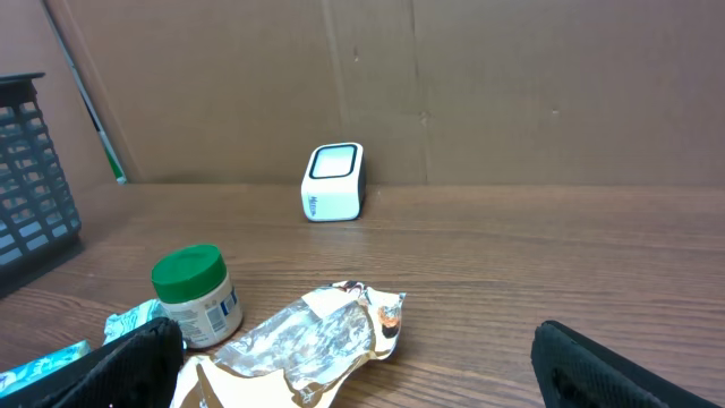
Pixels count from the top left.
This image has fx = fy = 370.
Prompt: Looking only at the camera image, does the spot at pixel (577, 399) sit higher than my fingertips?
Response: nope

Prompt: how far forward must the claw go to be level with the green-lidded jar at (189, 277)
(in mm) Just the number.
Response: 199

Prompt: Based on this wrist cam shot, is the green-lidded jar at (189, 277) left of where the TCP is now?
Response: yep

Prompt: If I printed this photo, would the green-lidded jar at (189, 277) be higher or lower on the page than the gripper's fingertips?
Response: higher

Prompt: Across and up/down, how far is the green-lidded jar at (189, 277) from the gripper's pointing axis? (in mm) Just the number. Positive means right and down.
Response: [-154, 127]

